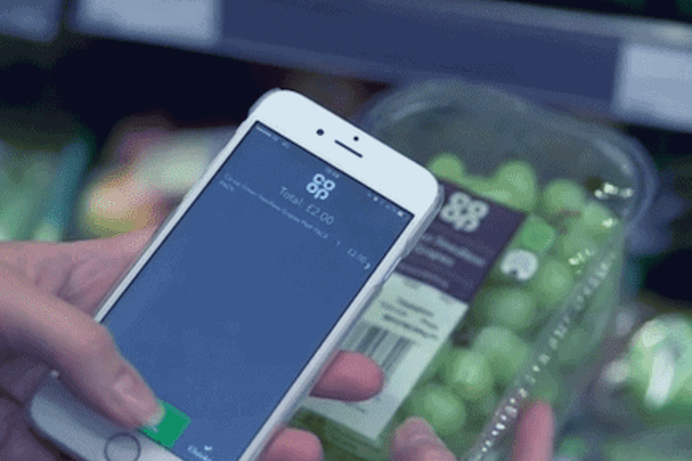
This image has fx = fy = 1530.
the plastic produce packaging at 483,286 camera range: 57.8 cm
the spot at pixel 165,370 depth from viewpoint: 52.4 cm
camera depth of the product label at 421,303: 56.5 cm
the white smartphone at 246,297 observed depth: 53.1 cm
